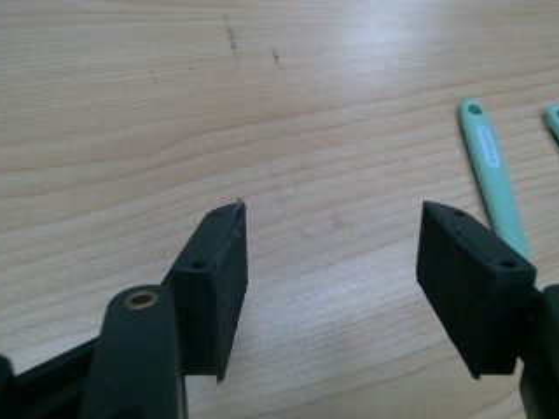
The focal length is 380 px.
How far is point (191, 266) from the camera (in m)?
0.073
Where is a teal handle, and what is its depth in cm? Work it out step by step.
Location: (484, 152)
Opposite edges: (480, 184), (507, 176)
Apparent size = √((507 - 480)² + (184 - 176)²) = 28 px
Real size ≈ 1.3 cm
Distance = focal length · real size / apparent size = 380 · 1.3 / 28 = 17.6 cm
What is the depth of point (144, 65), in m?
0.186
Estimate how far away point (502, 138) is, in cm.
19.2
